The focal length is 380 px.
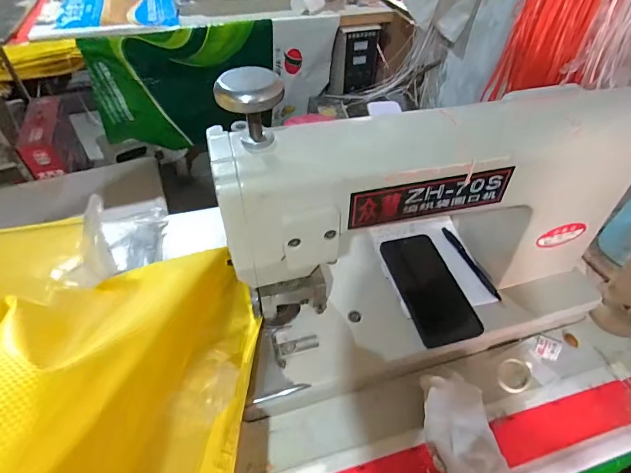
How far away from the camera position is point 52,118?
5.359 feet

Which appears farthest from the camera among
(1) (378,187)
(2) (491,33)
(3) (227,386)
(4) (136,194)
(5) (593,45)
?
(4) (136,194)

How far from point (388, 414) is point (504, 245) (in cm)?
25.4

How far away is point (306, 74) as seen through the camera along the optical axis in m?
1.668

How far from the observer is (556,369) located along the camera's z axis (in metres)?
0.487

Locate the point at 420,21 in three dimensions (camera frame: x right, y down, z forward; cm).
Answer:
(40.4, -82.5, 145.9)

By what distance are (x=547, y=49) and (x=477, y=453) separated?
88.9 centimetres

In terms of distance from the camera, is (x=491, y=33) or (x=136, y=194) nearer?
(x=491, y=33)

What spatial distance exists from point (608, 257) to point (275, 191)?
0.569 m

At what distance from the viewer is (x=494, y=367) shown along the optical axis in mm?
487

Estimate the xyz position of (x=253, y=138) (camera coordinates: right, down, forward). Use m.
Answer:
(-0.051, -0.082, 0.320)

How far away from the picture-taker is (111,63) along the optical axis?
56.79 inches

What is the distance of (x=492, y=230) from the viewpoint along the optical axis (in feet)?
1.696

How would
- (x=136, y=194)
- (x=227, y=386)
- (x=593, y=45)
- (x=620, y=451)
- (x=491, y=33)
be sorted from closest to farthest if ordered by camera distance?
(x=227, y=386) < (x=620, y=451) < (x=593, y=45) < (x=491, y=33) < (x=136, y=194)

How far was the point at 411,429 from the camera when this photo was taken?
1.417 feet

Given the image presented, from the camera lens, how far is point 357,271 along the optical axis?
0.537m

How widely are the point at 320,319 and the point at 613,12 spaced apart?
0.870 metres

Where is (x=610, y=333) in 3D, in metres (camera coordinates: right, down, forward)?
(0.414, 0.136, 0.527)

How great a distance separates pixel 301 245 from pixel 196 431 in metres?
0.187

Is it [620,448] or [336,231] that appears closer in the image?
[336,231]

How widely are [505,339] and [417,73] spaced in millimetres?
1392

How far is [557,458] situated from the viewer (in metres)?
0.412

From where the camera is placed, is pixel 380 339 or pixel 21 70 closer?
pixel 380 339
